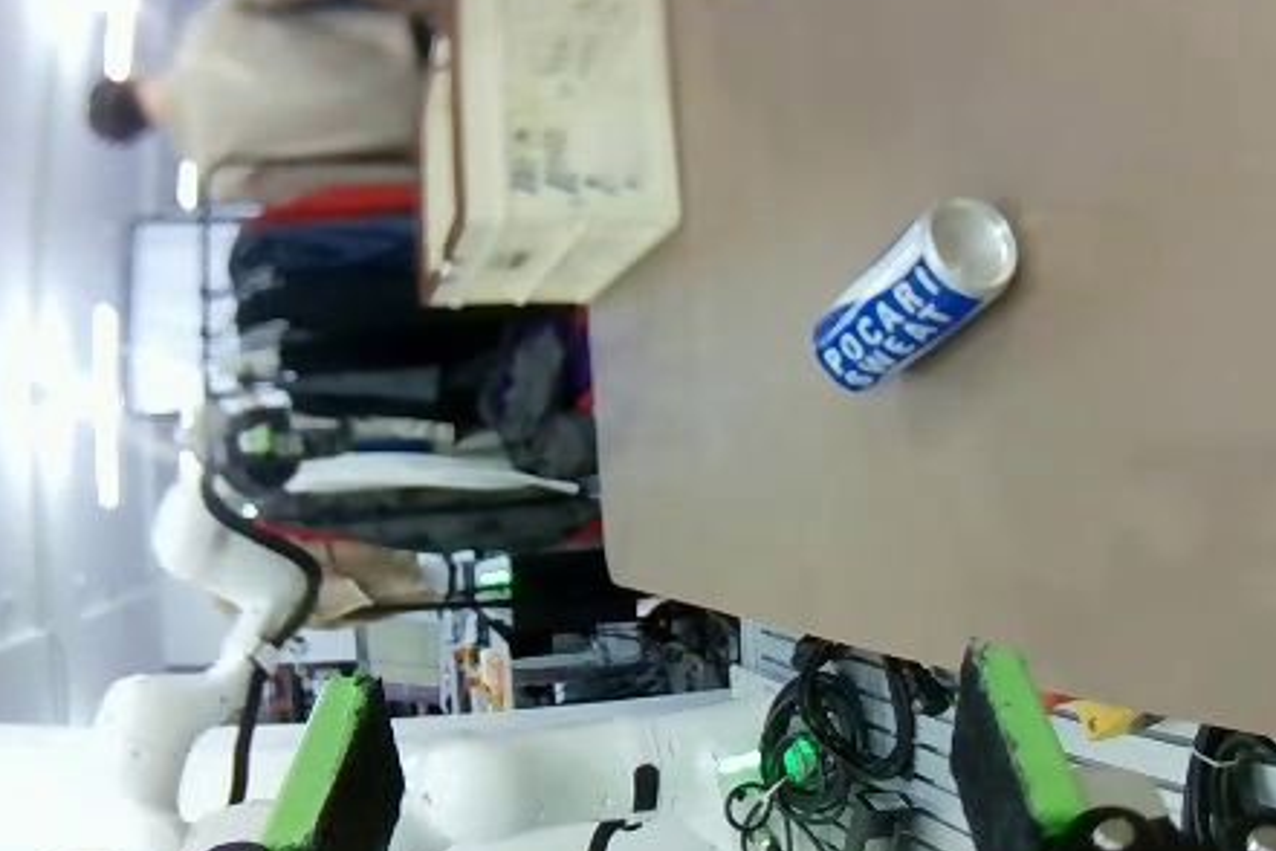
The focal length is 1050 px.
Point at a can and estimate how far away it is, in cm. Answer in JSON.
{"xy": [947, 264], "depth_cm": 49.3}
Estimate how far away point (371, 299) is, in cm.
208.5
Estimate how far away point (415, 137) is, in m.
2.552
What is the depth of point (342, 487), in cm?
192.8
